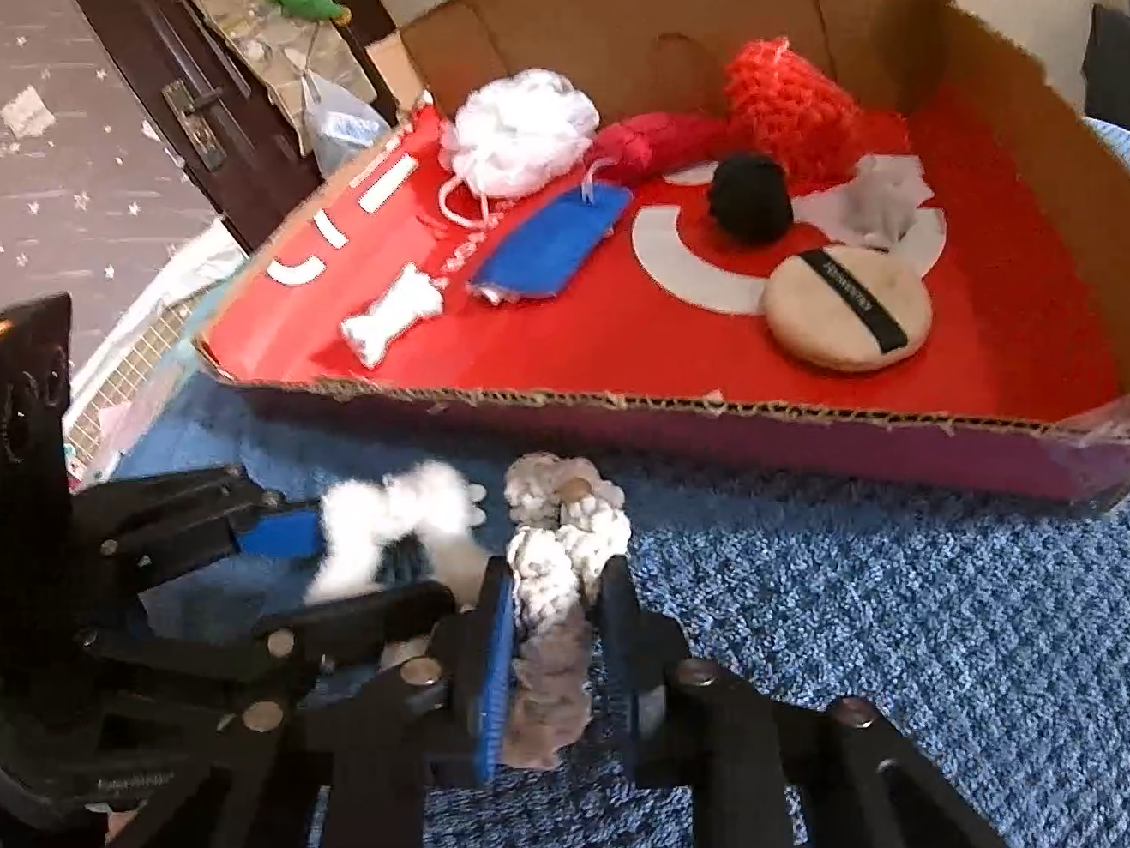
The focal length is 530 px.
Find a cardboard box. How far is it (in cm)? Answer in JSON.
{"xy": [724, 410], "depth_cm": 9.4}
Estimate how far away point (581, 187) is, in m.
0.224
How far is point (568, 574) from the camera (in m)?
0.112
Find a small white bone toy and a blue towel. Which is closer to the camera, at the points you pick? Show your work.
Small white bone toy: at (390, 317), depth ≈ 22.7 cm
Blue towel: at (938, 658), depth ≈ 8.3 cm
Depths: 8.3 < 22.7
Closer: blue towel
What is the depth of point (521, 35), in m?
0.267
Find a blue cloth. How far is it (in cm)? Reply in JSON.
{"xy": [553, 243], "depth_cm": 21.0}
